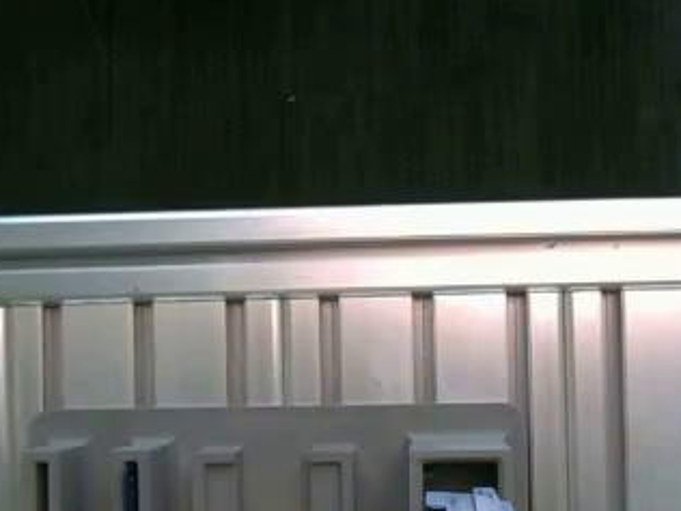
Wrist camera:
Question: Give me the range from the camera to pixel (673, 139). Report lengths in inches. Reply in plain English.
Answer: Looking through the camera, pixel (673, 139) is about 45.4 in away.

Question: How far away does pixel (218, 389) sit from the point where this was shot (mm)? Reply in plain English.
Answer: Relative to the camera, pixel (218, 389) sits at a depth of 363 mm.

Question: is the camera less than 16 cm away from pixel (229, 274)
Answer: no

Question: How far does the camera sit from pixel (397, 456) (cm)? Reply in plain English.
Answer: Seen from the camera, pixel (397, 456) lies at a depth of 34.3 cm.

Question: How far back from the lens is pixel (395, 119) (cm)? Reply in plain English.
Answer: The camera is separated from pixel (395, 119) by 120.1 cm.

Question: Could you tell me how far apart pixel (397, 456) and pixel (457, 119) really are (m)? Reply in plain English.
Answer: Measured in 3D, the distance from pixel (397, 456) to pixel (457, 119) is 0.900 m.

